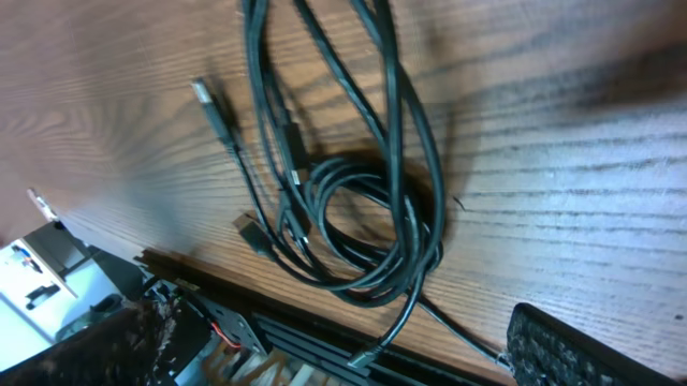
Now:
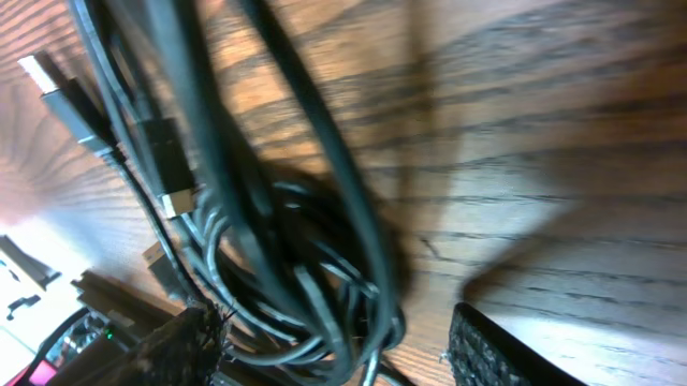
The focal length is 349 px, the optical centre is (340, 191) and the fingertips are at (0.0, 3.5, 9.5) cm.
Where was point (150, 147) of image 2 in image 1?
[286, 140]
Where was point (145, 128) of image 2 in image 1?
[284, 129]
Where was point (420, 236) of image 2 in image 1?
[453, 196]
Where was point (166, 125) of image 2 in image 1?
[295, 127]
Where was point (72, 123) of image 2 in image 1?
[216, 124]
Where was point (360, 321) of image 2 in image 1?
[426, 241]
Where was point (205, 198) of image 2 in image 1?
[318, 172]
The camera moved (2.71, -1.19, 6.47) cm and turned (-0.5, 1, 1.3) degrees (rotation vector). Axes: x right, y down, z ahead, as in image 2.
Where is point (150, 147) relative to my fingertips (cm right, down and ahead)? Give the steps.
Same point in image 1: (286, 140)
Lens distortion: small
Without the rotation = (286, 140) rotated by (0.5, -1, -1.3) degrees = (278, 138)
Parallax in x = 278 − 150 = 128 px
Pixels from centre = 278 − 340 = -62 px
Depth = (focal length × move right − pixels from centre × move ahead) / parallax = (349 × 2.71 − (-62) × 6.47) / 128 = (945.79 − (-401.14)) / 128 = 1346.93 / 128 = 10.5 cm
Right of the camera = (x − centre x) × depth / focal length = (150 − 340) × 10.5 / 349 = -5.7 cm
Down from the camera = (y − centre y) × depth / focal length = (147 − 191) × 10.5 / 349 = -1.3 cm
From the fingertips = (right, down, depth) − fingertips = (-5.7, -1.3, 10.5) − (0.0, 3.5, 9.5) = (-5.7, -4.8, 1.0) cm
Between the fingers? no
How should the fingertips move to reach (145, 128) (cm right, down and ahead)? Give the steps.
Same point in image 1: (284, 129)
Lens distortion: small
Without the rotation = (284, 129) rotated by (0.5, -1, -1.3) degrees = (276, 127)
Parallax in x = 276 − 145 = 131 px
Pixels from centre = 276 − 340 = -64 px
Depth = (focal length × move right − pixels from centre × move ahead) / parallax = (349 × 2.71 − (-64) × 6.47) / 131 = (945.79 − (-414.08)) / 131 = 1359.87 / 131 = 10.4 cm
Right of the camera = (x − centre x) × depth / focal length = (145 − 340) × 10.4 / 349 = -5.8 cm
Down from the camera = (y − centre y) × depth / focal length = (128 − 191) × 10.4 / 349 = -1.9 cm
From the fingertips = (right, down, depth) − fingertips = (-5.8, -1.9, 10.4) − (0.0, 3.5, 9.5) = (-5.8, -5.4, 0.9) cm
Between the fingers? no
